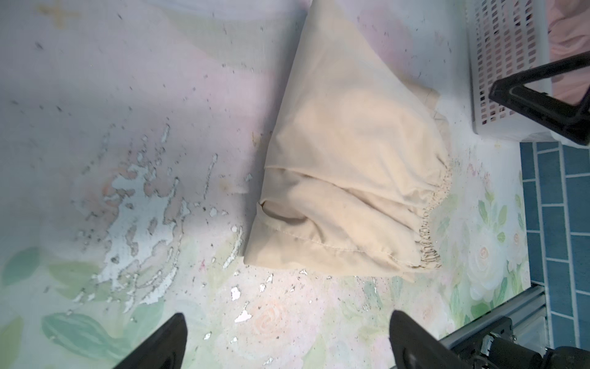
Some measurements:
depth from camera for the surface at column 327, row 334
Measure in cm. Just the number.
25.2
How far is the surface at column 374, row 196 from me, looking through this camera, in cm? Just the number.
22.3
From this vantage point, how far off is the surface at column 287, row 304, in cm? Just the number.
22.9
From the camera's viewpoint, is the surface at column 144, row 139 closer in than the surface at column 229, row 142?
Yes
what's the real distance the surface at column 118, row 274 to the surface at column 229, row 142
Measure in cm. Just the number.
13.8
Which of the surface at column 118, row 274 and the surface at column 201, row 41 is at the greater distance from the camera?
surface at column 201, row 41
